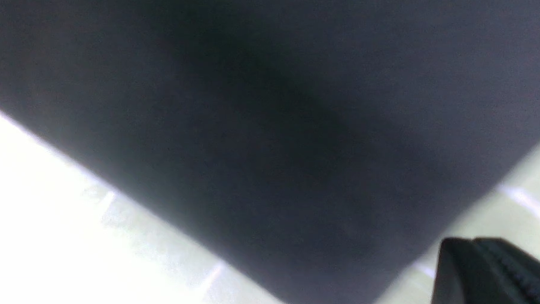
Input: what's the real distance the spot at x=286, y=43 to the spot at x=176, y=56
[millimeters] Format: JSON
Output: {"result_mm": 37}
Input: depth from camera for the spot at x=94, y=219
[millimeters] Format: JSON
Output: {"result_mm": 206}
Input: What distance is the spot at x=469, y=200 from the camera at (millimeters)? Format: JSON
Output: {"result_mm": 187}
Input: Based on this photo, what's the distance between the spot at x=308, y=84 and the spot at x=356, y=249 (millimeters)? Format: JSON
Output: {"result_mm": 64}
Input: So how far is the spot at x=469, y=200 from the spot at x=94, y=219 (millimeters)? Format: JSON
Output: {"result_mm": 136}
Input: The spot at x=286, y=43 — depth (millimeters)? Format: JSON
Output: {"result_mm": 173}
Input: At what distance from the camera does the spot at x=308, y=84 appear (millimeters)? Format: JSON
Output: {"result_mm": 177}
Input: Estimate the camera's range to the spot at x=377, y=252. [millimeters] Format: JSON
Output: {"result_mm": 198}
